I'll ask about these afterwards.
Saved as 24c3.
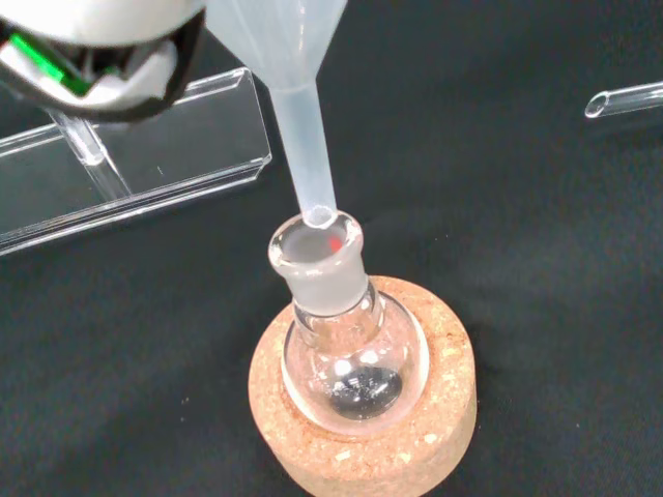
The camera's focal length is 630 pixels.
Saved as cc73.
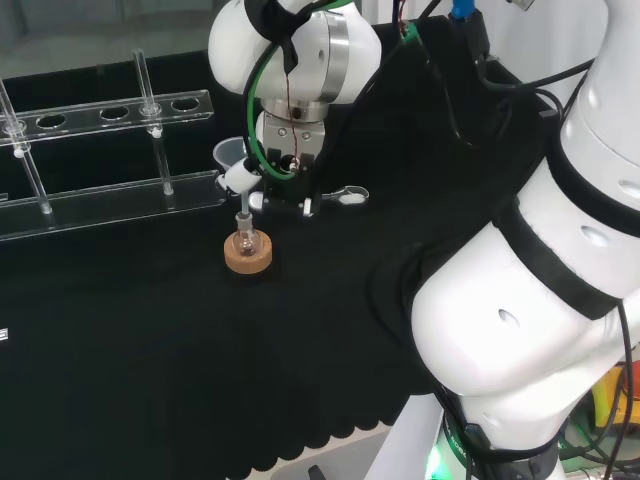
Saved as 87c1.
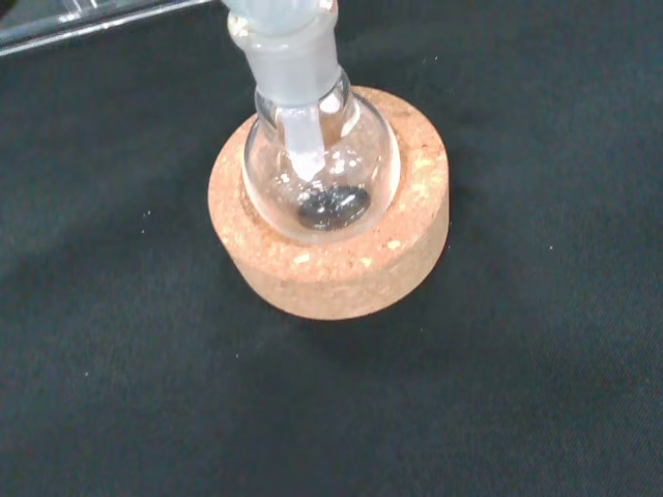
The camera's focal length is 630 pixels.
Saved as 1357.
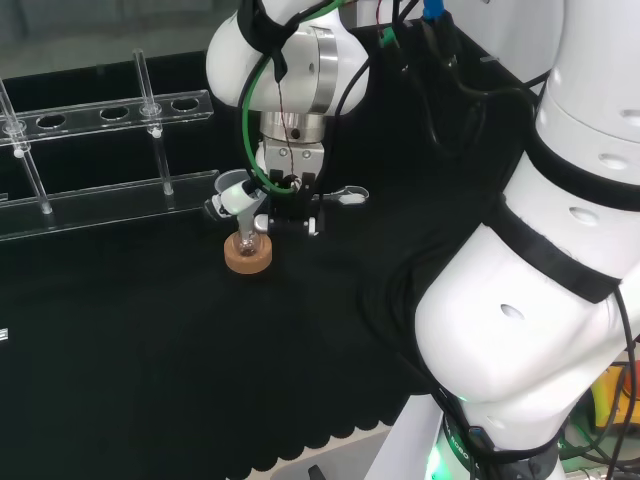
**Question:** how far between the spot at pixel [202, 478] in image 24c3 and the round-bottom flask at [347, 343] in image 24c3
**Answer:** 0.087 metres.

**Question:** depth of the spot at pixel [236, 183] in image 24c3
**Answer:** 0.337 metres.

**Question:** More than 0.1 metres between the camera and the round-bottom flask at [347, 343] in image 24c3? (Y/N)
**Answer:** Y.

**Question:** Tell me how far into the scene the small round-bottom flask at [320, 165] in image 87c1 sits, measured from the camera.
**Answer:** 0.181 metres.

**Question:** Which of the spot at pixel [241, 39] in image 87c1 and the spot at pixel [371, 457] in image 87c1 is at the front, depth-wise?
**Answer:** The spot at pixel [241, 39] in image 87c1.

